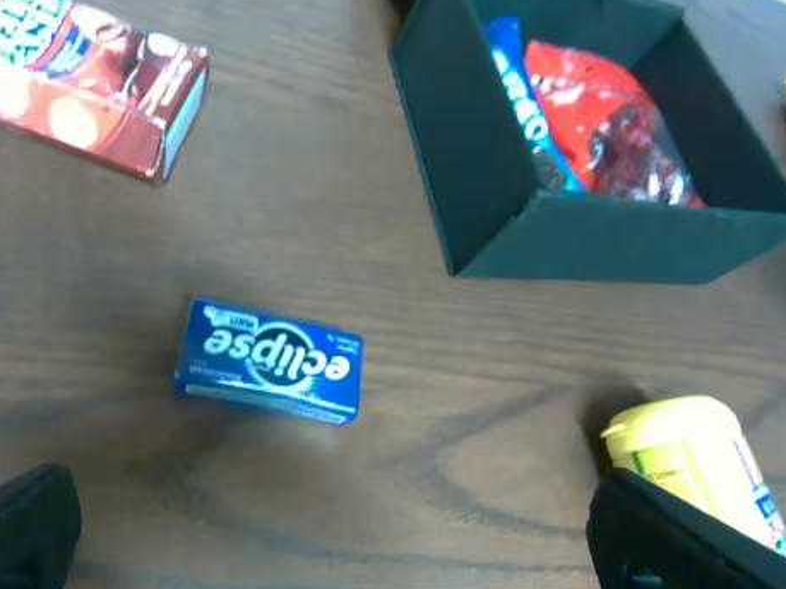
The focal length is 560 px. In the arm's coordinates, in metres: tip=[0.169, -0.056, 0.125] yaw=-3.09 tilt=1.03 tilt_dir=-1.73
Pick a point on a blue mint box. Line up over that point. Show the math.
Blue mint box: pixel (266, 360)
Spot straight below the gripper: (208, 565)
Error right in the image ≈ 0.011 m
Error up in the image ≈ 0.075 m
Image right, in the arm's axes = (cos(yaw), sin(yaw)) = (cos(-3.09), sin(-3.09)) = (-0.999, -0.052)
Image up, in the arm's axes = (-sin(yaw), cos(yaw)) = (0.052, -0.999)
Move = error right · image right + error up · image up = 0.011 · (-0.999, -0.052) + 0.075 · (0.052, -0.999) = (-0.007, -0.075) m
Goal = tip + move = (0.169, -0.056) + (-0.007, -0.075) = (0.162, -0.131) m
Length of the move = √((-0.007)² + (-0.075)²) = 0.075 m
Lined up already (within 0.02 m)? 0.075 ≥ 0.02, so no
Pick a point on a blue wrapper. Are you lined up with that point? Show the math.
Blue wrapper: pixel (502, 29)
Spot straight below the gripper: (208, 565)
Error right in the image ≈ 0.147 m
Error up in the image ≈ 0.319 m
Image right, in the arm's axes = (cos(yaw), sin(yaw)) = (cos(-3.09), sin(-3.09)) = (-0.999, -0.052)
Image up, in the arm's axes = (-sin(yaw), cos(yaw)) = (0.052, -0.999)
Move = error right · image right + error up · image up = 0.147 · (-0.999, -0.052) + 0.319 · (0.052, -0.999) = (-0.130, -0.326) m
Goal = tip + move = (0.169, -0.056) + (-0.130, -0.326) = (0.039, -0.382) m
Length of the move = √((-0.130)² + (-0.326)²) = 0.351 m
Lined up (within 0.02 m)? 0.351 ≥ 0.02, so no
